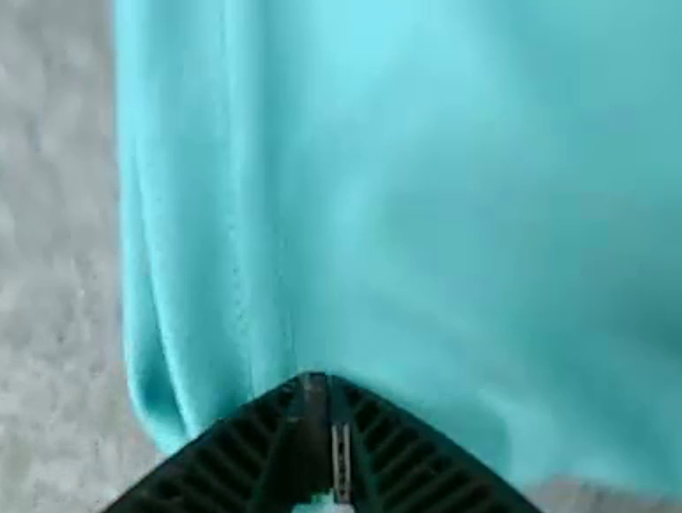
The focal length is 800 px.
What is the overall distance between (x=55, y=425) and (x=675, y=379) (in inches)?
4.31

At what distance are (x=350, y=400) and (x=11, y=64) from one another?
0.073 m

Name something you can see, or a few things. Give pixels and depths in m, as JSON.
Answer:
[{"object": "turquoise shirt", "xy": [559, 117], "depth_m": 0.122}]

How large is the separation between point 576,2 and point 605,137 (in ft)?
0.067

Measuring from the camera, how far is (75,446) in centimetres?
14.9

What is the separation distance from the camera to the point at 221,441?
0.110 m

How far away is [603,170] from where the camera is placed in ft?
0.407

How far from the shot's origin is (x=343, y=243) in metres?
0.129

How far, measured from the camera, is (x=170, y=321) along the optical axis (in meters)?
0.132

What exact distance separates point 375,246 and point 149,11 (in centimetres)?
4.9

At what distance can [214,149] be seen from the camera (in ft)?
0.408

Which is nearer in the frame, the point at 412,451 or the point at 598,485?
the point at 412,451

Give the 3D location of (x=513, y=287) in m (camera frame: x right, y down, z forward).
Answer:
(0.028, 0.005, 0.129)

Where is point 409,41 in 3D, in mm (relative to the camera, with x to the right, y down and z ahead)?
(10, -32, 119)

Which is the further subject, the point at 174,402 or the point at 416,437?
the point at 174,402

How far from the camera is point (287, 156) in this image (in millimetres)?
125

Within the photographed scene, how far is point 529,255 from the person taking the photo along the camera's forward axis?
12.8 cm
